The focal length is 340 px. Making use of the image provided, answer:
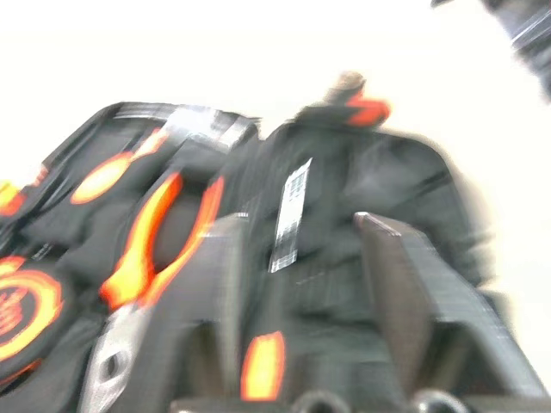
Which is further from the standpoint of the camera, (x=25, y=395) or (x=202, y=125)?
(x=202, y=125)

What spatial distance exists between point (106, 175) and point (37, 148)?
2.61 inches

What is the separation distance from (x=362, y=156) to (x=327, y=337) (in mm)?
146

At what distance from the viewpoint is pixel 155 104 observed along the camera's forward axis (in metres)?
0.300

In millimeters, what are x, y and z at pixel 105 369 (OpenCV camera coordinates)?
(-75, 72, 151)

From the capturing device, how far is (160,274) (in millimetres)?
193

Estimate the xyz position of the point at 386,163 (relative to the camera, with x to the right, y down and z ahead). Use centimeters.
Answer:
(8.5, -3.4, 26.0)

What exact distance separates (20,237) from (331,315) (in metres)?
0.185

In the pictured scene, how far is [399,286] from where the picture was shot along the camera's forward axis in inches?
2.84

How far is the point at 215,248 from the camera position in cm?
7.5

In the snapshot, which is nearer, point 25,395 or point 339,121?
point 25,395

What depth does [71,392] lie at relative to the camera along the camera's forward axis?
0.145 m

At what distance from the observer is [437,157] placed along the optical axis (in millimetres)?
265

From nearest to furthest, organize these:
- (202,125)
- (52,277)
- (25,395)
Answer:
(25,395)
(52,277)
(202,125)

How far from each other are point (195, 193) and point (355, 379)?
149 millimetres

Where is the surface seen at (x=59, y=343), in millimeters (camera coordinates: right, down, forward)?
(-102, 65, 161)

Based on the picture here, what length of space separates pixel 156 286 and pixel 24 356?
6.3 cm

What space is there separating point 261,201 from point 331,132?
0.340 feet

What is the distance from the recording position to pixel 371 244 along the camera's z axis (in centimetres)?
8.9

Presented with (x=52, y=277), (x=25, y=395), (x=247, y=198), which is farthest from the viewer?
(x=247, y=198)

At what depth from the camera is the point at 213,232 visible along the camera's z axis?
8.0cm

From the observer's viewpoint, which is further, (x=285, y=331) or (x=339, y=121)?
(x=339, y=121)

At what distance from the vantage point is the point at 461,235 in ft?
0.693
